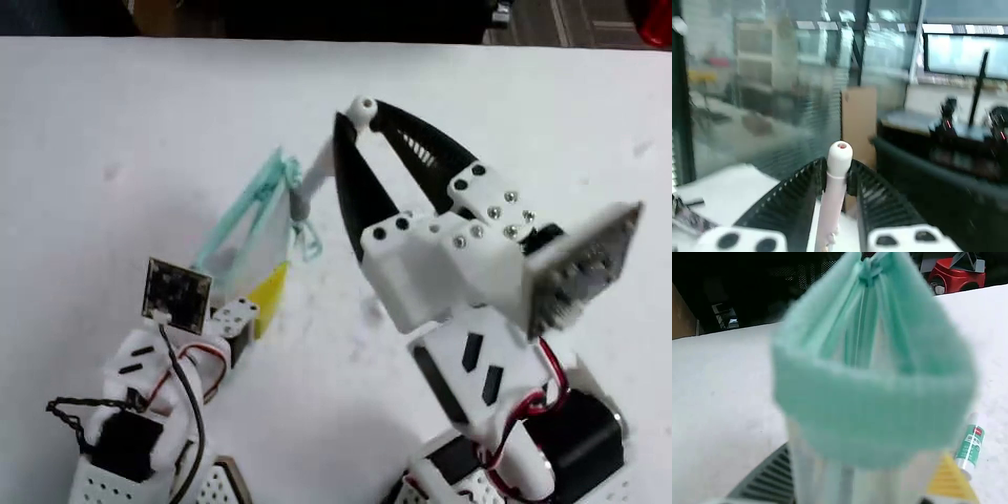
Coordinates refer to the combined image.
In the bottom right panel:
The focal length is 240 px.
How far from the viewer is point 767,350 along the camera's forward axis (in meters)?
0.404

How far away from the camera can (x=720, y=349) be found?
407 millimetres

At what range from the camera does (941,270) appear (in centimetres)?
168.9

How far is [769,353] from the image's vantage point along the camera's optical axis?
0.396m

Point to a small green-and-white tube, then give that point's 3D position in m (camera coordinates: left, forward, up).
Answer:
[967,446], at (-0.136, 0.257, -0.073)

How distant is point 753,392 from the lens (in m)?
0.334

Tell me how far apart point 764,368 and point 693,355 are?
0.422 feet

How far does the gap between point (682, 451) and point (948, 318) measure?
471mm

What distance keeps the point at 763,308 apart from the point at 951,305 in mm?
434

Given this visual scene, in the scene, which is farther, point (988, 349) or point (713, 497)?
point (988, 349)

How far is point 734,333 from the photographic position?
17.37 inches

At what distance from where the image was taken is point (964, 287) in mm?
1688

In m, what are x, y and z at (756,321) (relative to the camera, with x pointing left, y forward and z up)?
(0.218, 0.635, 0.147)

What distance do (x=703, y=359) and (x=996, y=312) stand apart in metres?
0.547

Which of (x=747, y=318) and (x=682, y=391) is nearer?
(x=682, y=391)

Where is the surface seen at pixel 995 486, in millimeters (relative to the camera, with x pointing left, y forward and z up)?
(-151, 232, -105)

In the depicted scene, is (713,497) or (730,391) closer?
(713,497)

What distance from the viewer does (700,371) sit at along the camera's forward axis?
36.8cm
